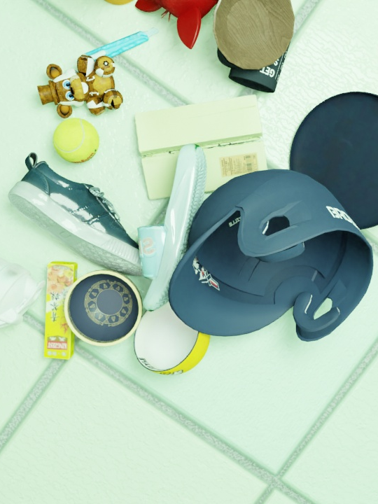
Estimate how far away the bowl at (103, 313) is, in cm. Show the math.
Edges: (64, 308), (142, 308)
Actual size across the view: about 11.7 cm
Apparent size = 142 - 64 = 78 px
Focal length: about 640 px
Depth = focal length * actual size / apparent size = 640 * 11.7 / 78 = 96.0 cm
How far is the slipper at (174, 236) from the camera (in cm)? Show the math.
Edges: (199, 146), (143, 309)
Actual size across the view: about 24.7 cm
Apparent size = sqrt((199 - 143)^2 + (309 - 146)^2) = 172 px
Depth = focal length * actual size / apparent size = 640 * 24.7 / 172 = 91.9 cm
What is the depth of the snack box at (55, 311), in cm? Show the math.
Edges: (62, 261), (58, 358)
Actual size across the view: about 14.9 cm
Apparent size = sqrt((62 - 58)^2 + (358 - 261)^2) = 97 px
Depth = focal length * actual size / apparent size = 640 * 14.9 / 97 = 98.3 cm
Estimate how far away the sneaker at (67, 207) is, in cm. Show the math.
Edges: (16, 183), (140, 274)
Actual size across the view: about 22.7 cm
Apparent size = sqrt((140 - 16)^2 + (274 - 183)^2) = 154 px
Depth = focal length * actual size / apparent size = 640 * 22.7 / 154 = 94.3 cm
